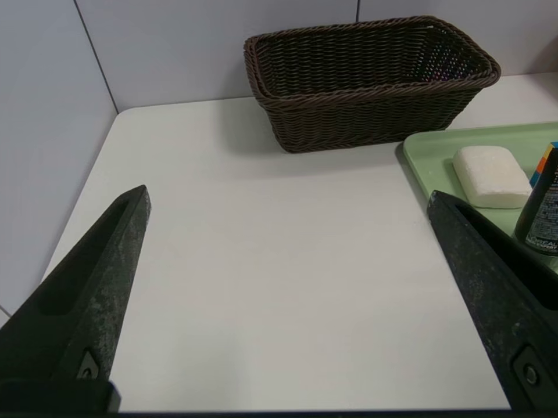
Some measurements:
Prompt: how much deeper in the frame is point column 392, row 71 than point column 39, row 83
(Unit: meters) Return JSON.
Response: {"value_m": 0.187}

Prompt: What is the distance between the camera and point column 135, row 92? (Unit: meters) Return JSON.
Response: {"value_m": 0.616}

Prompt: Looking at this photo, what's the depth of point column 364, row 147? (Unit: meters) Return JSON.
Response: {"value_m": 0.519}

Prompt: How much more remote from the camera is point column 42, row 156 than point column 124, row 333? (Unit: meters) Return JSON.
Response: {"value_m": 0.072}

